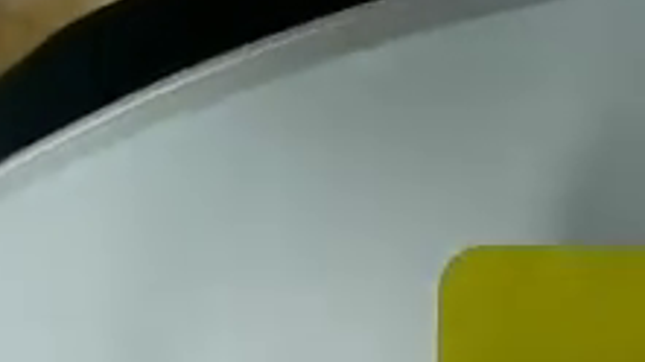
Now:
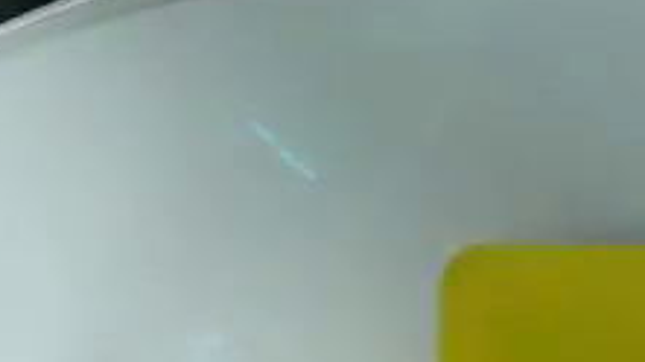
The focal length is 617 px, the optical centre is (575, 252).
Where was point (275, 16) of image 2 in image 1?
[485, 53]
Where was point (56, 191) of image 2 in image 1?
[273, 257]
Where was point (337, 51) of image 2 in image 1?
[562, 77]
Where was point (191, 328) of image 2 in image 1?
hidden
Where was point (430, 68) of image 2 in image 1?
out of view
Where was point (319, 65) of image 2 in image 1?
[551, 91]
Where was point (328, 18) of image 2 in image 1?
[541, 50]
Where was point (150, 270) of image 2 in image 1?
[432, 300]
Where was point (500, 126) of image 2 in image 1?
out of view
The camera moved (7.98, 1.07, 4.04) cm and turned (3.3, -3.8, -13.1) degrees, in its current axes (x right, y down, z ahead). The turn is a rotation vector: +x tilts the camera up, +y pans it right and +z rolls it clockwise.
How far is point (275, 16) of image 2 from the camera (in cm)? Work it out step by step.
Same point in image 1: (485, 53)
Lens distortion: too large to triangulate
Depth by eye: about 14.6 cm
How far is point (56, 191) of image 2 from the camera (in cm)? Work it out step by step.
Same point in image 1: (273, 257)
Lens distortion: too large to triangulate
Depth by eye: about 14.0 cm
